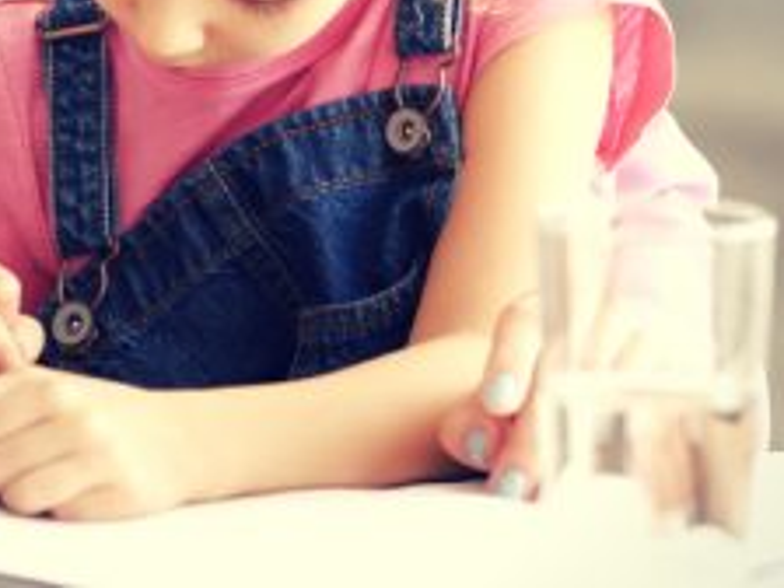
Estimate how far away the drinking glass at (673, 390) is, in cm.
187.9
